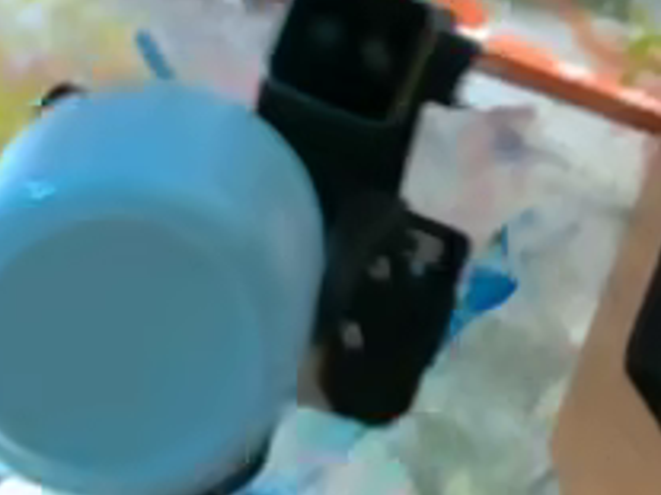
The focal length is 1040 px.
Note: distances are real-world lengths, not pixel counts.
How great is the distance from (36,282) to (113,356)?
0.051 ft

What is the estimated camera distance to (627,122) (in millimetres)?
1022

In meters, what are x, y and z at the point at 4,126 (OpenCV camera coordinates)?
(-0.302, -0.116, 1.076)

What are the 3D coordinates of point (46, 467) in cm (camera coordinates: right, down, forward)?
(-4.3, 3.4, 17.3)

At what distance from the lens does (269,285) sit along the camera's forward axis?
0.553 feet

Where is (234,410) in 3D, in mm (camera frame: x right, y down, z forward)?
(-14, 26, 171)

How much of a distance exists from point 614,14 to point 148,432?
924 mm

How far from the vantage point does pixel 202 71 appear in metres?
1.049

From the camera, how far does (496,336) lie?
3.560 ft

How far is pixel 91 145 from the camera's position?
0.606 feet

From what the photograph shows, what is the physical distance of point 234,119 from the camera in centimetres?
22.9

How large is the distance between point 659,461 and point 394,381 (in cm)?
50.2

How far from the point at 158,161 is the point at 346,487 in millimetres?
1006

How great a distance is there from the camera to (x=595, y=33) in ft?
3.305

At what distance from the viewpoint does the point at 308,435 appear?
3.709 ft

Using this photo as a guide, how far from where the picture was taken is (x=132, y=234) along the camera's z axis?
0.542 ft

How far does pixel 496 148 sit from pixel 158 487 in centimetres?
90.1

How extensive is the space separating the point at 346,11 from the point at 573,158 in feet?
2.528
